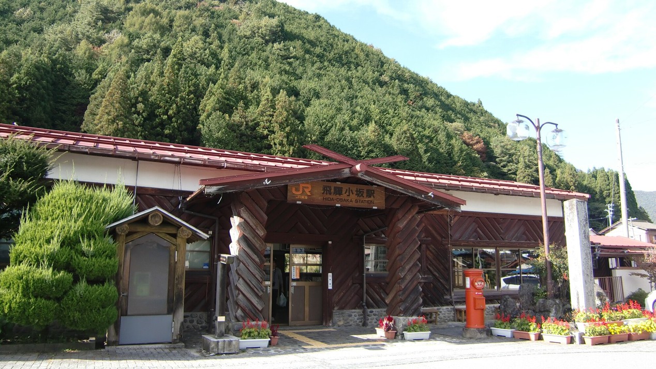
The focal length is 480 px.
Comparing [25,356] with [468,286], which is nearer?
[25,356]

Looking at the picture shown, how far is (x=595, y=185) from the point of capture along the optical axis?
66.4 meters

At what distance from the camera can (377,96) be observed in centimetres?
6650

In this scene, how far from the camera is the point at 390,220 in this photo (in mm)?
11156

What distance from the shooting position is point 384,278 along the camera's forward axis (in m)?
13.3

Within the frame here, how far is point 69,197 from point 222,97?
30426 millimetres

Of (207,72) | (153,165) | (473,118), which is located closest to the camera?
(153,165)

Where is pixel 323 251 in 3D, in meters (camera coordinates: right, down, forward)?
(-0.13, 1.77, 12.77)

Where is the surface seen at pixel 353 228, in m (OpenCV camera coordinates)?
(0.69, 1.19, 13.03)

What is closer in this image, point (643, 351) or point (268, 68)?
point (643, 351)

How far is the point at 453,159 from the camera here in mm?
47156

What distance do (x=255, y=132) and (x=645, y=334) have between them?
28.2m

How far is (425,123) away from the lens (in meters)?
57.7

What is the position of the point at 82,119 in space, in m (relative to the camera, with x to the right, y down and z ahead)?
(-18.13, -4.76, 35.56)

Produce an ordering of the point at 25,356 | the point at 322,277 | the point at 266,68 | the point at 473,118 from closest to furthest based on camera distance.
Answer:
1. the point at 25,356
2. the point at 322,277
3. the point at 266,68
4. the point at 473,118

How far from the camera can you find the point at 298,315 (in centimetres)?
1241

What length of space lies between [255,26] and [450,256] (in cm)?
6561

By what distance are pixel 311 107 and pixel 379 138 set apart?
9523 millimetres

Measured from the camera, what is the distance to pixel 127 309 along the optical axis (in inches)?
340

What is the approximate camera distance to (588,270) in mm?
11117

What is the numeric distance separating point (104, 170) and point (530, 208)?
12.8 m

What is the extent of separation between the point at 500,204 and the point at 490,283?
252 centimetres

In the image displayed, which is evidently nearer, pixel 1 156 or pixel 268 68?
pixel 1 156
